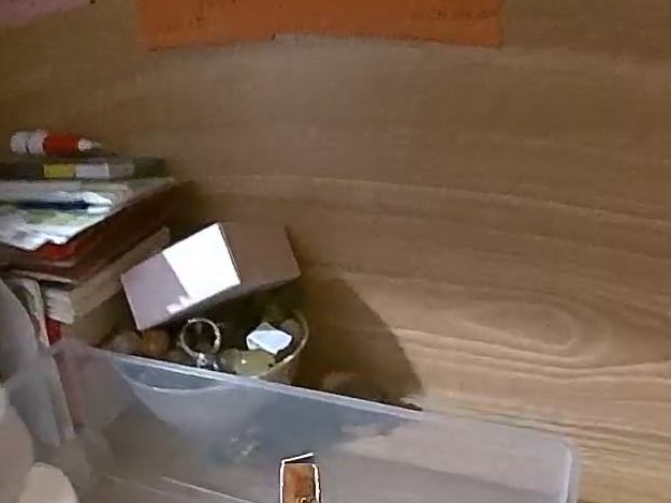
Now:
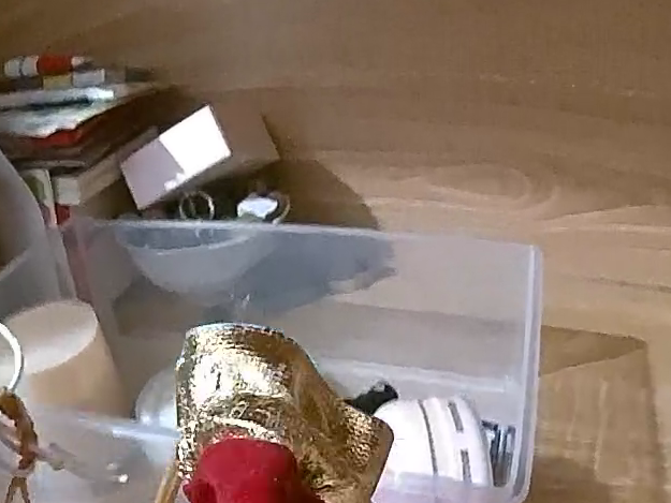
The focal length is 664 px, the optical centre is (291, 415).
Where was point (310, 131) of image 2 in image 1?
[337, 249]
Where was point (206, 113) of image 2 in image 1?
[216, 232]
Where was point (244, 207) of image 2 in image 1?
[254, 339]
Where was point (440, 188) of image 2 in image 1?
[478, 324]
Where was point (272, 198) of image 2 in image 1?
[286, 330]
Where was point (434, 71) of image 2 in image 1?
[480, 192]
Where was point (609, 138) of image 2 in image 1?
out of view
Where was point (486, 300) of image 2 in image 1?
[512, 495]
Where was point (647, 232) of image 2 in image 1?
out of view
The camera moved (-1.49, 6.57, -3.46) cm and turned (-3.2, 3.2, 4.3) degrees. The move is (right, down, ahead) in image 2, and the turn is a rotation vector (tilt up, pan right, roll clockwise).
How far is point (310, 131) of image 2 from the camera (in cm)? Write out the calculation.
Match in image 1: (337, 249)
Lens distortion: too large to triangulate
Depth ~ 39.8 cm
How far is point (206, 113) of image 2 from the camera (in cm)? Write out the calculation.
Match in image 1: (216, 232)
Lens distortion: too large to triangulate
Depth ~ 34.3 cm
